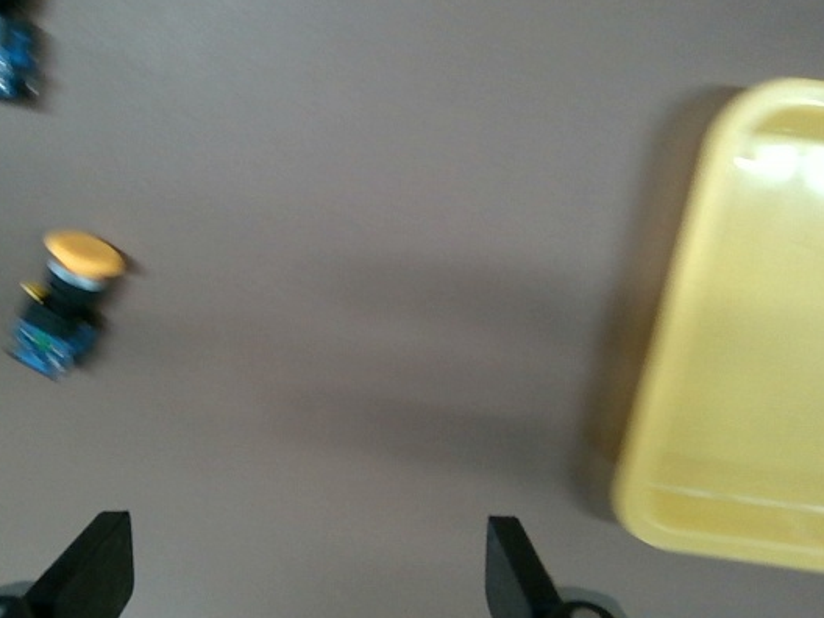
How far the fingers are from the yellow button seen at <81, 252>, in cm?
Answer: 23.7
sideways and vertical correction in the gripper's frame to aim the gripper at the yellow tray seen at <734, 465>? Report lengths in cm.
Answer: 24.7 right / 6.1 down
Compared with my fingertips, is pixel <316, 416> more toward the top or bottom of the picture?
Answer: top
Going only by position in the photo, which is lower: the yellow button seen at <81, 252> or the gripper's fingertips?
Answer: the gripper's fingertips
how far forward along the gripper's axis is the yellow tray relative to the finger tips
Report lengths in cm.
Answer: 19.7
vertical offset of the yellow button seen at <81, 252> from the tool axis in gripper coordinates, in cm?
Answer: 7.1 up
